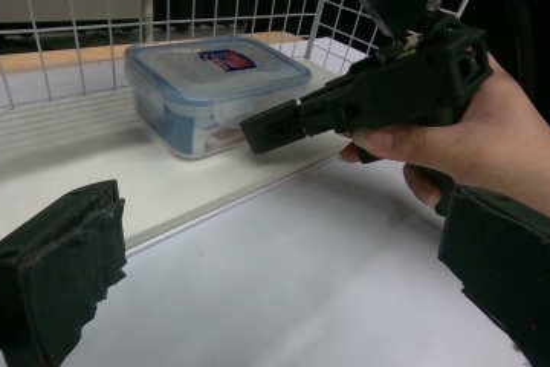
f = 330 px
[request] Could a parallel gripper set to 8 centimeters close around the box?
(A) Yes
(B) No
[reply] B
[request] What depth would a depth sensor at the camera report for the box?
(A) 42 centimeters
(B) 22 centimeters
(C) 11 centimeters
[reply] B
